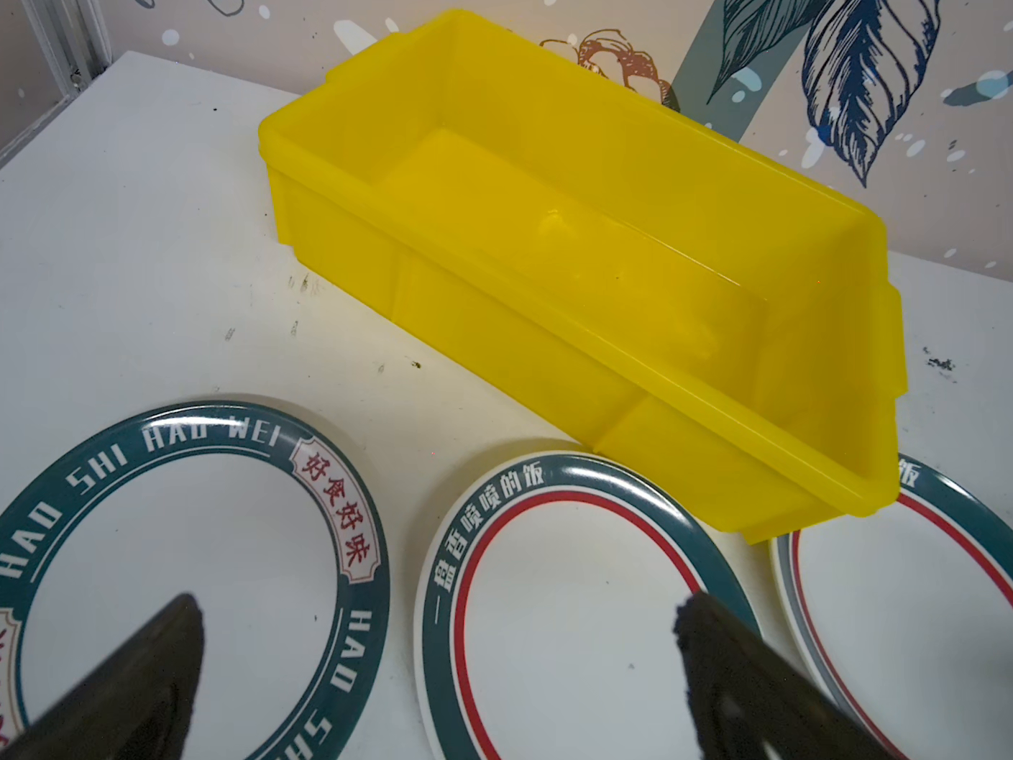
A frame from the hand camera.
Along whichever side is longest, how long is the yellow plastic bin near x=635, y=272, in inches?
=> 14.5 inches
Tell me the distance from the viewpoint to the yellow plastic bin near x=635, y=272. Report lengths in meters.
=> 0.409 meters
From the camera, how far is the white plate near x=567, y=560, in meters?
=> 0.267 meters
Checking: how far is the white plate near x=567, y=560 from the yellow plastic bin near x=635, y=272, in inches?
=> 9.4 inches
